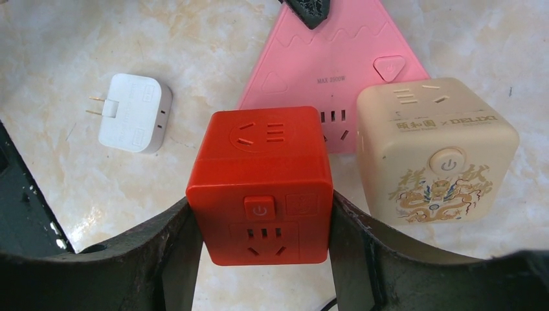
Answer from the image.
**Question:** Is the point at (83, 72) or is the point at (343, 13) the farther one from the camera?
**Answer:** the point at (83, 72)

**Question:** Is the point at (26, 246) or is the point at (259, 258) the farther one from the camera?
**Answer:** the point at (26, 246)

**Question:** Is the point at (83, 124) or is the point at (314, 207) the farther one from the camera?
**Answer:** the point at (83, 124)

**Question:** Give me the range from the camera to the point at (190, 26). (Unit: cm) Round it.
**Answer:** 25 centimeters

